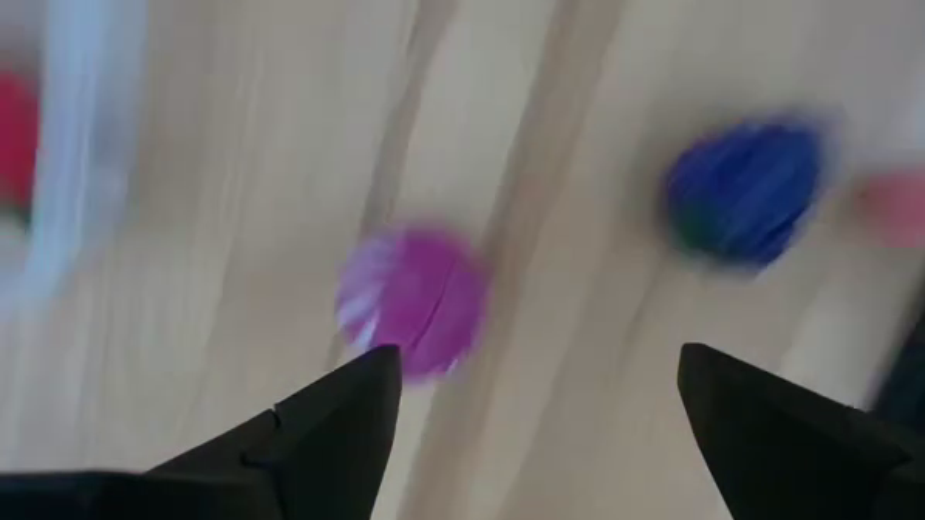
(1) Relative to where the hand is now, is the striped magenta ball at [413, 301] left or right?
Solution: left
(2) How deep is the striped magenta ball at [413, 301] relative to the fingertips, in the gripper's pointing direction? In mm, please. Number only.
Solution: 48
